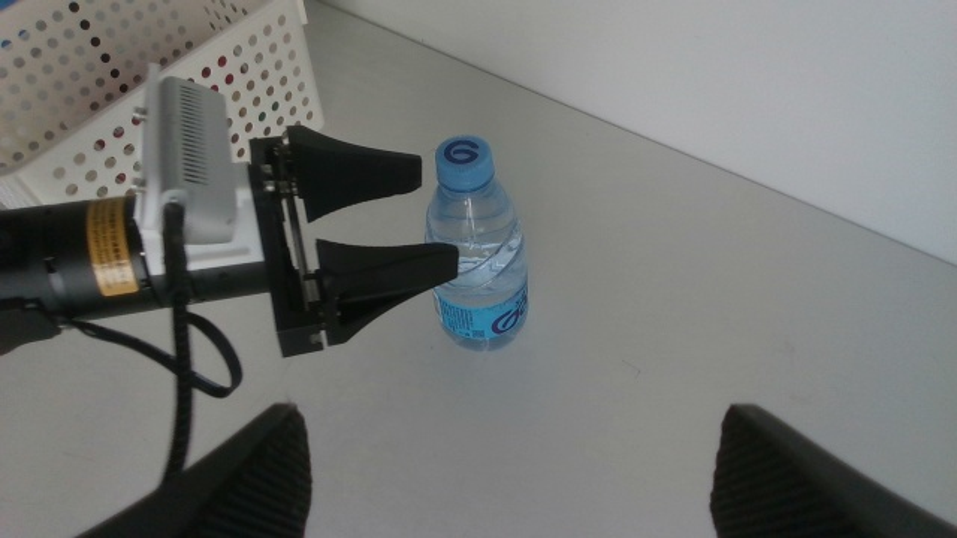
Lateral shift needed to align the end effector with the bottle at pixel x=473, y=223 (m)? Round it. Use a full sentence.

The TCP must translate sideways to align with the bottle at pixel x=473, y=223, by 0.01 metres to the left.

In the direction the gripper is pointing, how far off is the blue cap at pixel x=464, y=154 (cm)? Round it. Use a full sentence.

In the pointing direction, the distance still to close between the jaws and the blue cap at pixel x=464, y=154 is 28 centimetres.

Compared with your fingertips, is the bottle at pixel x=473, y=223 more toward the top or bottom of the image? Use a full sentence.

The bottle at pixel x=473, y=223 is nearer the top of the image than the fingertips.

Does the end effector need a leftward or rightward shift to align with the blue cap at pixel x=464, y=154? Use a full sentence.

Relative to my fingers, the blue cap at pixel x=464, y=154 is on my left.

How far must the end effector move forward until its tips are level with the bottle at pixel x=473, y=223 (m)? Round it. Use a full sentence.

The forward offset of the bottle at pixel x=473, y=223 from the gripper's fingertips along the gripper's axis is 0.28 metres.

